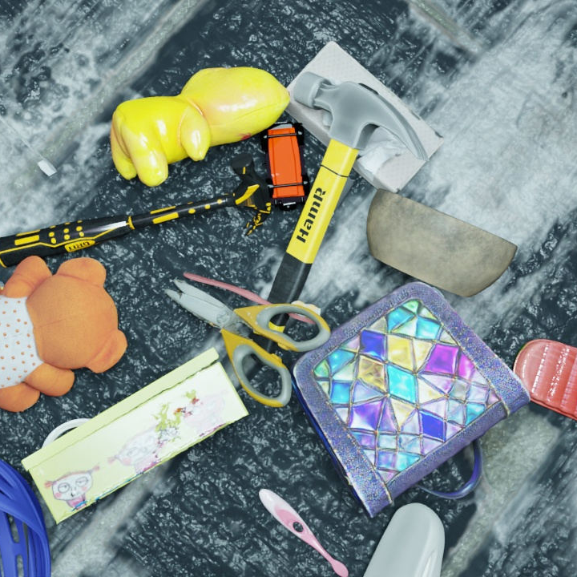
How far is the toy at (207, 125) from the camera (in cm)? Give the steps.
Edge pixels: (112, 160), (272, 75)
Physical size ~ 20.0 cm
Size in the image = sqrt((272 - 112)**2 + (160 - 75)**2) = 181 px
Focal length ~ 740 px
Distance from the camera = focal length * physical size / size in the image = 740 * 20.0 / 181 = 81.8 cm
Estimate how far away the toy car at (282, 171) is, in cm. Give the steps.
Edge pixels: (280, 121), (289, 209)
Physical size ~ 10.3 cm
Size in the image = sqrt((289 - 280)**2 + (209 - 121)**2) = 88 px
Distance from the camera = focal length * physical size / size in the image = 740 * 10.3 / 88 = 86.6 cm
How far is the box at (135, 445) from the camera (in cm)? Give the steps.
Edge pixels: (39, 491), (230, 381)
Physical size ~ 23.4 cm
Size in the image = sqrt((230 - 39)**2 + (491 - 381)**2) = 220 px
Distance from the camera = focal length * physical size / size in the image = 740 * 23.4 / 220 = 78.7 cm
